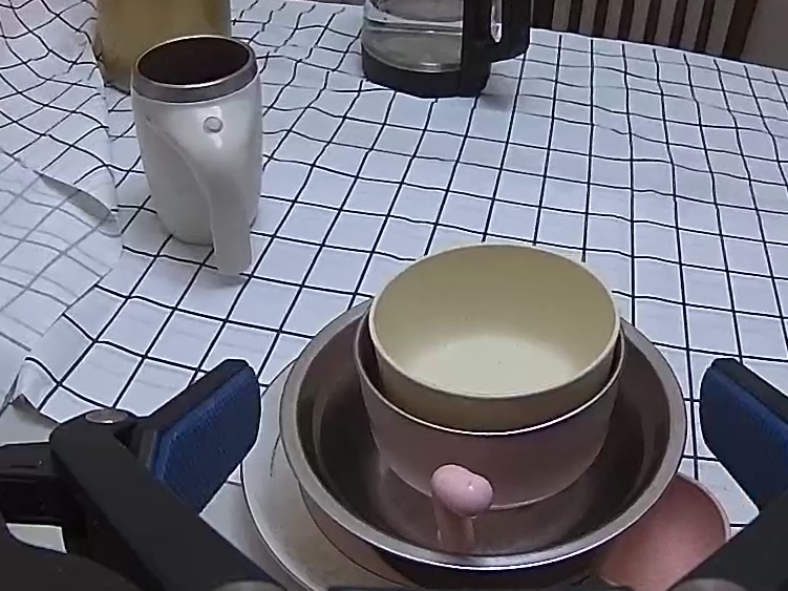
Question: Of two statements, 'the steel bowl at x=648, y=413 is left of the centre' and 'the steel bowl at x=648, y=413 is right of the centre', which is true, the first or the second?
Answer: The second.

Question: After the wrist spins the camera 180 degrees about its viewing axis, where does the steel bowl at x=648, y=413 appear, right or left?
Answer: Left.

